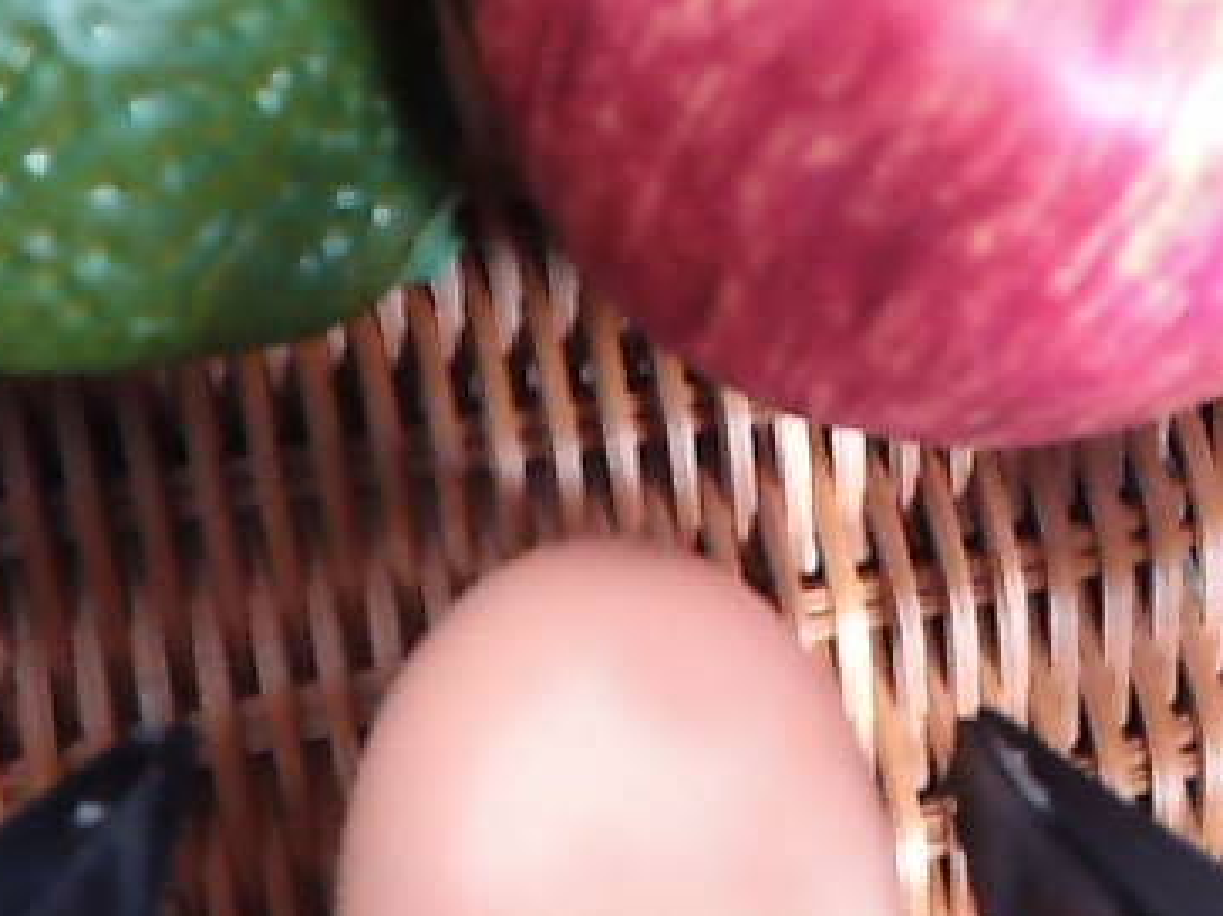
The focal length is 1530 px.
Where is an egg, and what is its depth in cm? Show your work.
Pixel: (621, 910)
Opposite edges: (338, 873), (894, 873)
Apparent size = 894 - 338 = 556 px
Real size ≈ 4.0 cm
Depth = focal length * real size / apparent size = 1530 * 4.0 / 556 = 11.0 cm
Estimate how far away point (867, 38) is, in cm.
7.2
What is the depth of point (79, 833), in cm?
10.4
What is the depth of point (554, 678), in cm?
10.7
